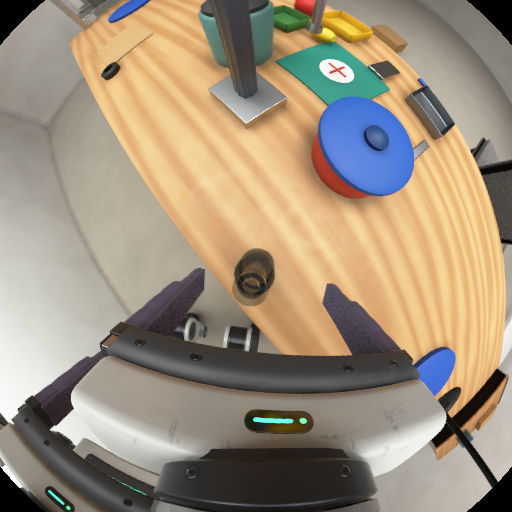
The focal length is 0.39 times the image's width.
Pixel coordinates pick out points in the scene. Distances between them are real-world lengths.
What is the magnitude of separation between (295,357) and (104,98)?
781mm

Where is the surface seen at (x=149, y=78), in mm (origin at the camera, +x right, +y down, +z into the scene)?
(-299, -498, 344)

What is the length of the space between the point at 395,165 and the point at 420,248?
0.245m

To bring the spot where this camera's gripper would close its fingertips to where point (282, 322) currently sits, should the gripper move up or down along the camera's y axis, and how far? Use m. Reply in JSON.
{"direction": "down", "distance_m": 0.111}

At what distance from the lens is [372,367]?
63 millimetres

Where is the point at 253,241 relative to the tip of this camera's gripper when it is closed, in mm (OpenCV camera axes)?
(-15, -61, 186)

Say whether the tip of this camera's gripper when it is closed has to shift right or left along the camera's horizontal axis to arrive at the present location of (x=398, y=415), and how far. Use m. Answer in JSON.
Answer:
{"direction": "right", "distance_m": 0.035}

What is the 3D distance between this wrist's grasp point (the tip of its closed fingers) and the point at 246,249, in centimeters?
19.7

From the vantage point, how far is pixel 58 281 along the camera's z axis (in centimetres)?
81.8

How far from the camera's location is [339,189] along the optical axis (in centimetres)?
33.6

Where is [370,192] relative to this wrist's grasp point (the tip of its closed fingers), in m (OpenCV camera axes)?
(0.169, -0.132, 0.061)

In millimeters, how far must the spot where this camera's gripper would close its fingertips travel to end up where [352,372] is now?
147

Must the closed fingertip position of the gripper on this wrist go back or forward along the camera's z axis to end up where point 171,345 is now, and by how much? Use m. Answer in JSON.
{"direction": "back", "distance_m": 0.138}

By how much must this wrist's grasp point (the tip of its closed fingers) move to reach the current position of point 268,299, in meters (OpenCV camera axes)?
(0.016, 0.057, 0.201)

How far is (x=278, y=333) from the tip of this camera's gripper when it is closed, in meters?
0.255

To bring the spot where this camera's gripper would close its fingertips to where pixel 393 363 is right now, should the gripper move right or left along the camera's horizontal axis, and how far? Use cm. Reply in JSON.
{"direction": "right", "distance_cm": 5.0}

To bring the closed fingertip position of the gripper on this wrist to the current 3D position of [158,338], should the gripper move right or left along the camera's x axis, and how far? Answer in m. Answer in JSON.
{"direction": "left", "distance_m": 0.050}

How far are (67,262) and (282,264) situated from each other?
1.484 meters

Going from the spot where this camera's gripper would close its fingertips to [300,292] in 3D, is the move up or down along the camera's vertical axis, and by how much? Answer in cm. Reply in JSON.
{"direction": "down", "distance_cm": 4.3}

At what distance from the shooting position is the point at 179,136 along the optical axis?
1.210 feet
